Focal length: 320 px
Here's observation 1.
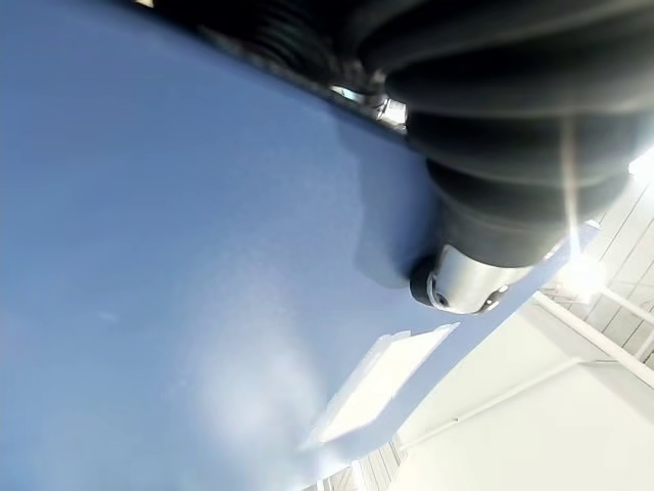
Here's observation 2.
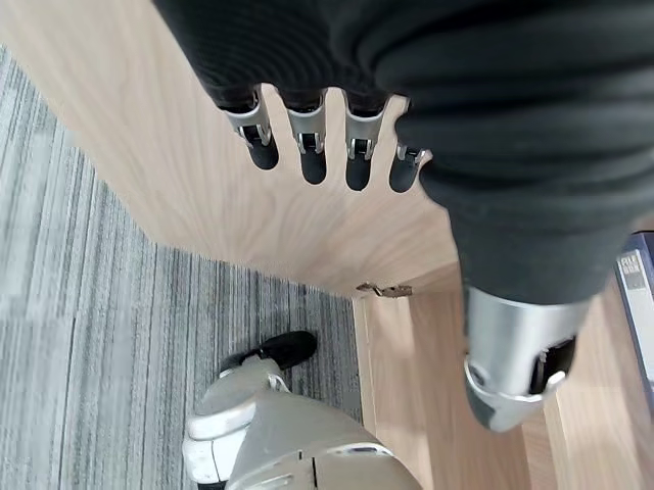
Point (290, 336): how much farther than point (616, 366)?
around 32.0 centimeters
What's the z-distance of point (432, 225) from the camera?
around 32.3 centimeters
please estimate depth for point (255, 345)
around 64.1 centimeters
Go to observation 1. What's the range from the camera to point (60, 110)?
around 4.7 centimeters
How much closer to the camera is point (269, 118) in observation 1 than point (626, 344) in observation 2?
27.1 centimeters
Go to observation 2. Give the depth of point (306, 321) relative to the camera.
around 68.3 centimeters
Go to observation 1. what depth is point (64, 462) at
around 10.1 centimeters
